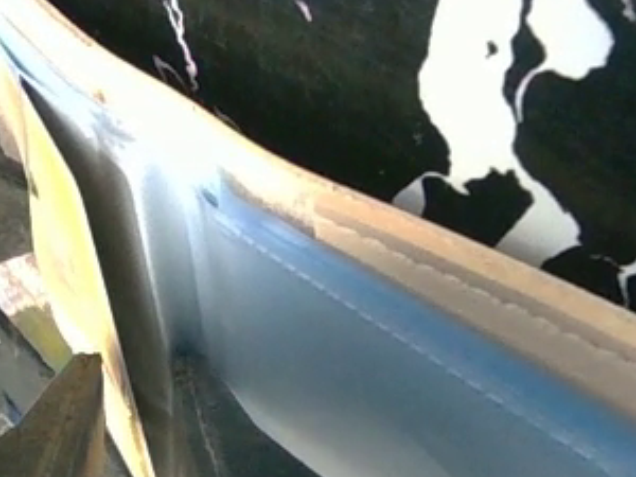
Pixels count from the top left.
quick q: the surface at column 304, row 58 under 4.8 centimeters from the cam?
no

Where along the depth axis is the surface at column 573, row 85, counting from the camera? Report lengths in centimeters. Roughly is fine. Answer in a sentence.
From the viewpoint of this photo, the surface at column 573, row 85 is 8 centimeters away.

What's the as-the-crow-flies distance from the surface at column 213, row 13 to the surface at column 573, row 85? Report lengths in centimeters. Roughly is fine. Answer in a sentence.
The real-world distance between the surface at column 213, row 13 and the surface at column 573, row 85 is approximately 5 centimeters.

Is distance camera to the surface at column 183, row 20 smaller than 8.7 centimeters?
no

